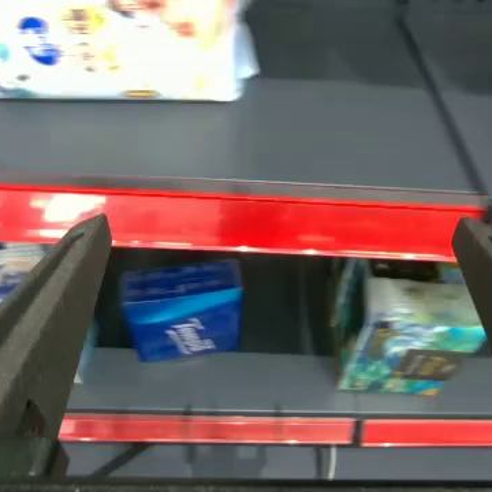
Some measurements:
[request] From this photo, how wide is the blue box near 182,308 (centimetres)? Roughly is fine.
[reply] I'd estimate 14cm.
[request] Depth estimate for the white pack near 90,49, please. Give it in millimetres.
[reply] I'd say 308mm.
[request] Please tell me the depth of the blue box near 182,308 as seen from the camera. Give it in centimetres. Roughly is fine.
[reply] 55cm.
